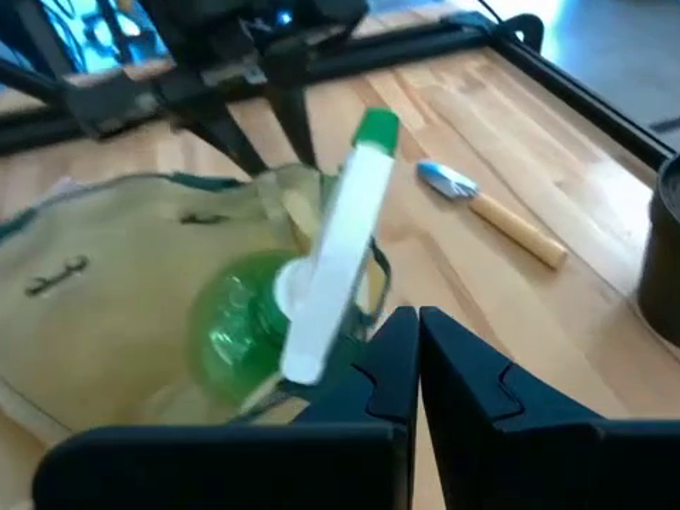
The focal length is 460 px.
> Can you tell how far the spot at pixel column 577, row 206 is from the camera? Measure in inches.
It's roughly 15.2 inches from the lens.
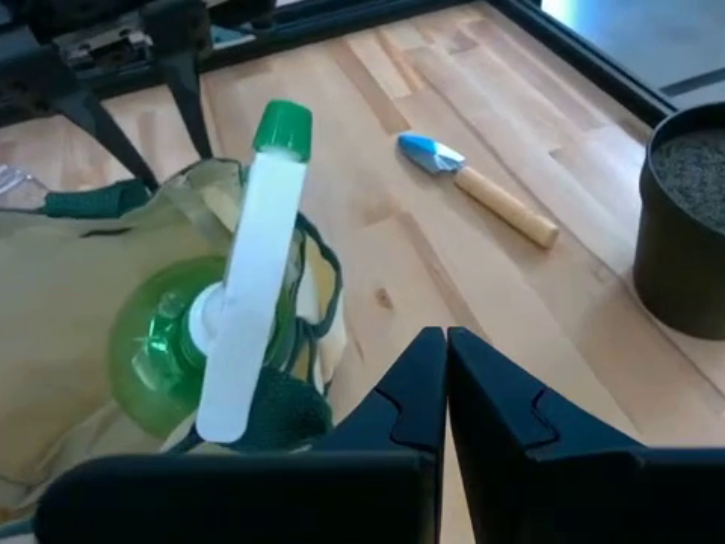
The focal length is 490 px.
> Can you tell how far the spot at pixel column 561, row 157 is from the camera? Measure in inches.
It's roughly 15.5 inches from the lens.
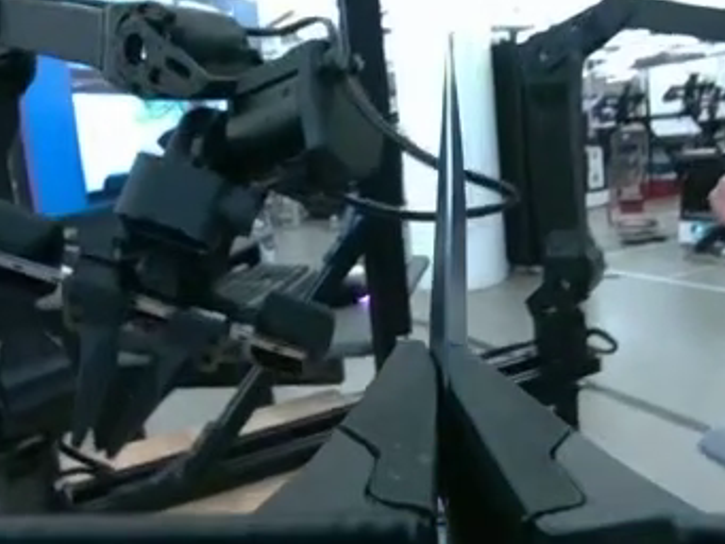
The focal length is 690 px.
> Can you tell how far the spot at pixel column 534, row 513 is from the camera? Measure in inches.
It's roughly 2.4 inches from the lens.
